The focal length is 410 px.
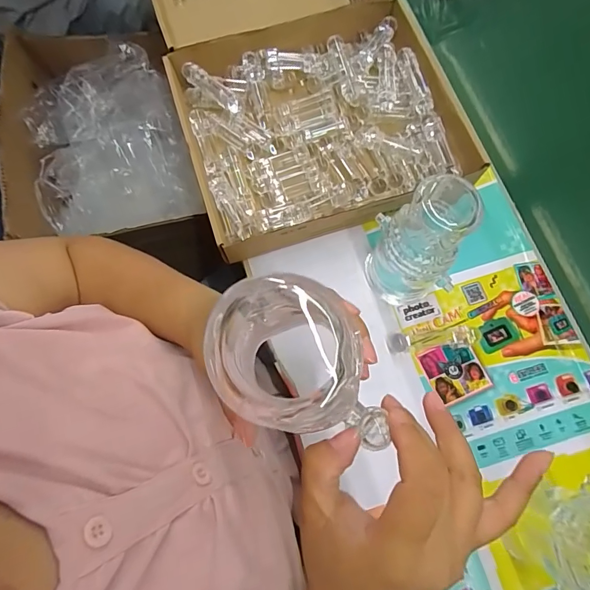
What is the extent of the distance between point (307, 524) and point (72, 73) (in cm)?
84.5

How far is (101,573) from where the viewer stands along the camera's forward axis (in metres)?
0.208

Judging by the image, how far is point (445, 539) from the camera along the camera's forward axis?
19.2cm

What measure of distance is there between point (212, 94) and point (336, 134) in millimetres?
173

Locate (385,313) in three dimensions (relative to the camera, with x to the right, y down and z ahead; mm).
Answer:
(103, 20, 470)

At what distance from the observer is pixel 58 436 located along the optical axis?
0.230 meters

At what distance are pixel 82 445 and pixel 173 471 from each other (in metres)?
0.059

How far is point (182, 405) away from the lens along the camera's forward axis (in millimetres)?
295

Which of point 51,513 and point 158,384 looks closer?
point 51,513

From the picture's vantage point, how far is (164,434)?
10.87 inches

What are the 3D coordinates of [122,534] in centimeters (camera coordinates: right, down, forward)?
(-9.4, 13.0, 22.3)

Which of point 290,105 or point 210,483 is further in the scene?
point 290,105

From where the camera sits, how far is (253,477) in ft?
1.024

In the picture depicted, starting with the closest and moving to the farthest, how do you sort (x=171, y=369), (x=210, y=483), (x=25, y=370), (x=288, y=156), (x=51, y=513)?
(x=51, y=513)
(x=25, y=370)
(x=210, y=483)
(x=171, y=369)
(x=288, y=156)

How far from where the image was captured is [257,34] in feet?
1.719

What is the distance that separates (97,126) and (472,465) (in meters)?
0.845

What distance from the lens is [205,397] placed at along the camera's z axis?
0.315 meters

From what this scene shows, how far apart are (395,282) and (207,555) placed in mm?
309

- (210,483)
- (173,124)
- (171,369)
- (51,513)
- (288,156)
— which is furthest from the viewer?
(173,124)

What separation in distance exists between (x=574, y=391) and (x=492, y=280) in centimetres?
14.2

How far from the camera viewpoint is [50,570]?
0.639 ft

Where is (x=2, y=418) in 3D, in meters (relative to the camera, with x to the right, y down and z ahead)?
(-0.154, 0.065, 0.214)
